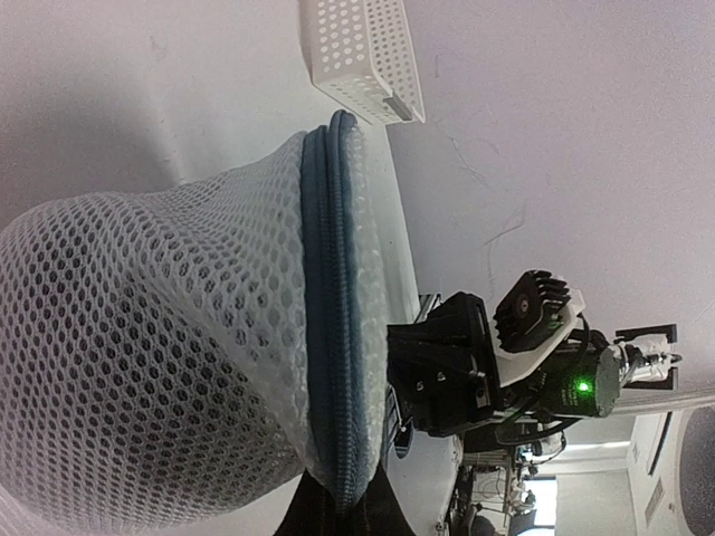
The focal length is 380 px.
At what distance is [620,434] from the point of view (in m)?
3.746

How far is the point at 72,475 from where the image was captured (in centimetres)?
9.6

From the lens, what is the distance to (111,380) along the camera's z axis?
0.098m

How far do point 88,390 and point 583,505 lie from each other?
5450 millimetres

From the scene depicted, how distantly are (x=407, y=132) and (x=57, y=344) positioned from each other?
678 mm

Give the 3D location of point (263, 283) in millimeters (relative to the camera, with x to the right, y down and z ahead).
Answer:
(-19, 5, 84)

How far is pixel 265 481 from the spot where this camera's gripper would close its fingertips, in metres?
0.035

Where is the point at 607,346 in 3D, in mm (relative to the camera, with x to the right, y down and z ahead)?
(205, 67, 249)

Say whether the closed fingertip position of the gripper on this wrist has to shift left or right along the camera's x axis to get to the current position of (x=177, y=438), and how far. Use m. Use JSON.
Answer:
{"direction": "left", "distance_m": 0.052}

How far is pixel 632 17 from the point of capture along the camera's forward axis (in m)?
0.442

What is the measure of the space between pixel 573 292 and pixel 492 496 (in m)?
3.362

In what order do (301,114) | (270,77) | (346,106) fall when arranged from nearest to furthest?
(270,77)
(301,114)
(346,106)

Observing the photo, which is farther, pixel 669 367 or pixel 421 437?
pixel 421 437

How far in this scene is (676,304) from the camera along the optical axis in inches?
22.31

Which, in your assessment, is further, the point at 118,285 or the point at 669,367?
the point at 669,367

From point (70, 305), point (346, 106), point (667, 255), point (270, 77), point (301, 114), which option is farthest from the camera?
point (667, 255)

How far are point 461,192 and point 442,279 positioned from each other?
0.593 ft

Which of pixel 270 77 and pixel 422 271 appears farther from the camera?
pixel 422 271

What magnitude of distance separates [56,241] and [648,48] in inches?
31.77

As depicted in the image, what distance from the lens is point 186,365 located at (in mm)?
101

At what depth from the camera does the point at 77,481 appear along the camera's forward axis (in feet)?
0.315

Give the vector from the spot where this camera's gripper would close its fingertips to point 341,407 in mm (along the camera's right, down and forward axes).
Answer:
(0, -24, -22)

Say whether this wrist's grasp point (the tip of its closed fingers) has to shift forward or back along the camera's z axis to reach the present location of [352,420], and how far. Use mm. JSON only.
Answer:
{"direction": "back", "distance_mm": 22}

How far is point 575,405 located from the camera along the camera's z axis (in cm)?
24.0

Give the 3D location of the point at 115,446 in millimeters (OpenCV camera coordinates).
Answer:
(-75, 60, 98)

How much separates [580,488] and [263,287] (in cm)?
556.3

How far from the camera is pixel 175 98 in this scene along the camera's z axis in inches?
9.52
